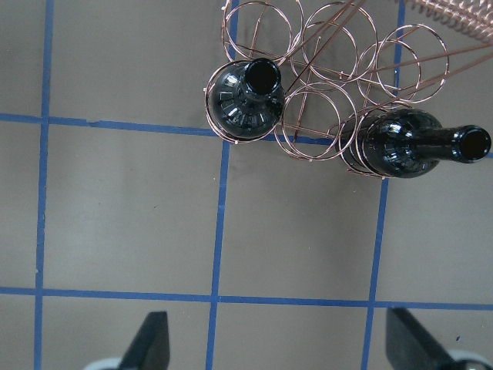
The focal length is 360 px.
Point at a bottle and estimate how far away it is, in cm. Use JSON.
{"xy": [403, 142], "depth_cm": 34.4}
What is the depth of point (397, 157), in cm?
35.1
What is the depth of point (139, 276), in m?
0.508
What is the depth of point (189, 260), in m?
0.513
